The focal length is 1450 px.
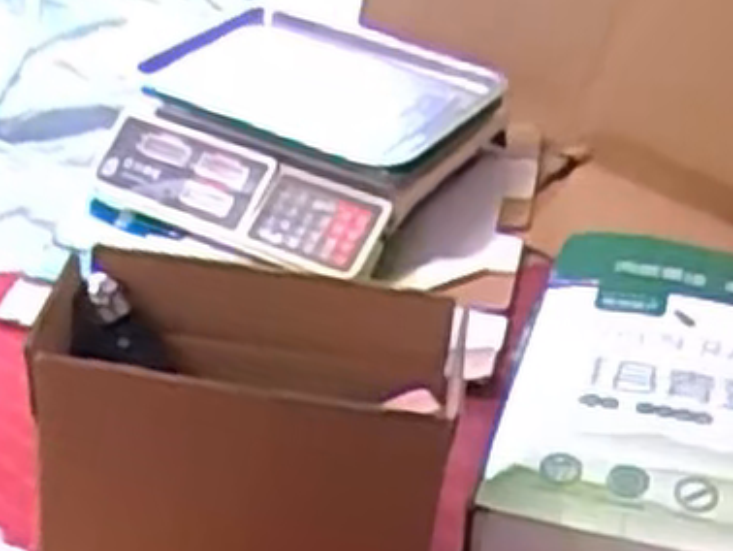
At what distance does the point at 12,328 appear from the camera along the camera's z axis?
1349mm

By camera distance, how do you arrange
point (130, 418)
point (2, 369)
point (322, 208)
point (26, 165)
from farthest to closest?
point (26, 165) > point (322, 208) > point (2, 369) > point (130, 418)

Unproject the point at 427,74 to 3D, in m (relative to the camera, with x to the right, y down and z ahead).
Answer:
(0.067, -0.221, 1.589)

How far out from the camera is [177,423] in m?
0.925

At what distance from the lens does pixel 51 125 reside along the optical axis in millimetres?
1759

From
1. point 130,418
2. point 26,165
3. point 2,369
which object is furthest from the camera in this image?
point 26,165

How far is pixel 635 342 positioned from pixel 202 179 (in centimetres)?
57.3

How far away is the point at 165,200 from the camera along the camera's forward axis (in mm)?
1526

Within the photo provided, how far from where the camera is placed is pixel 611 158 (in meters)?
1.606

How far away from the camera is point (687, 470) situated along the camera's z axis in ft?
3.312

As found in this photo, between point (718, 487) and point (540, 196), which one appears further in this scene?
point (540, 196)

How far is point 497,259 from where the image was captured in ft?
5.076

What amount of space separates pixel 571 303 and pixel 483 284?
0.197 meters

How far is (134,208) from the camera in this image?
5.087 feet

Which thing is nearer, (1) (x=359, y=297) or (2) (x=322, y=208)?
(1) (x=359, y=297)

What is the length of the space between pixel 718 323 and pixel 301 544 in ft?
1.318

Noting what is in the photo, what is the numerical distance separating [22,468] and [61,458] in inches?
8.98

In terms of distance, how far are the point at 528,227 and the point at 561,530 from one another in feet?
2.027

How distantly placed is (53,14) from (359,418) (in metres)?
1.336

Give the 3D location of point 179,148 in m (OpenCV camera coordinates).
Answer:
(-0.200, -0.136, 1.549)

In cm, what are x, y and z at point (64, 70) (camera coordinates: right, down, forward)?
(-39.2, -26.6, 188.4)

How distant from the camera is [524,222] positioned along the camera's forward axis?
1.556m

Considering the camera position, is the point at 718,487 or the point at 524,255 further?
the point at 524,255
